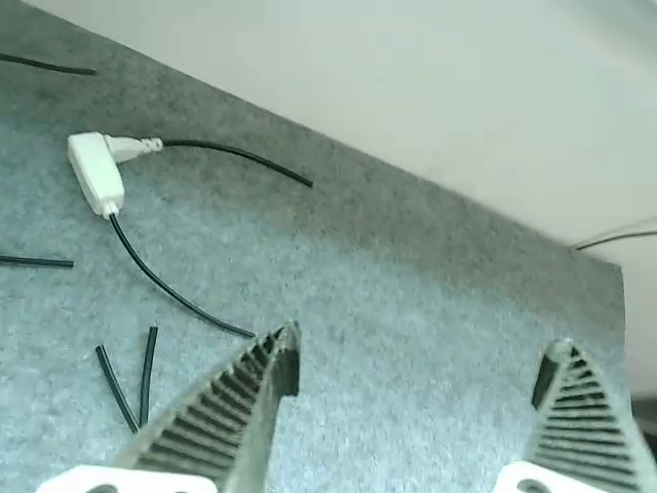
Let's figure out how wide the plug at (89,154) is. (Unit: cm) roughly 2.8 centimeters
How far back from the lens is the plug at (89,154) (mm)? roughly 305 millimeters
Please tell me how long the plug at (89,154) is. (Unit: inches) roughly 2.2 inches
